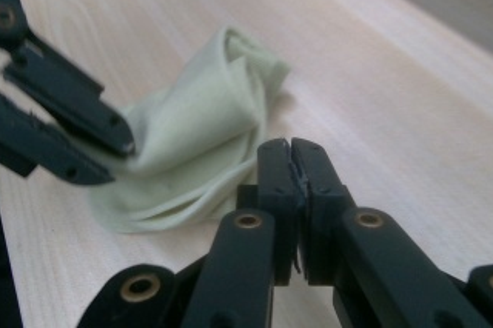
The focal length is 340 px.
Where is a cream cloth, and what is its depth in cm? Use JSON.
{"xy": [196, 123], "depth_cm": 10.1}
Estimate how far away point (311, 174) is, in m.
0.08
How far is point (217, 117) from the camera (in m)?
0.10
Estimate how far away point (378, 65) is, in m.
0.15
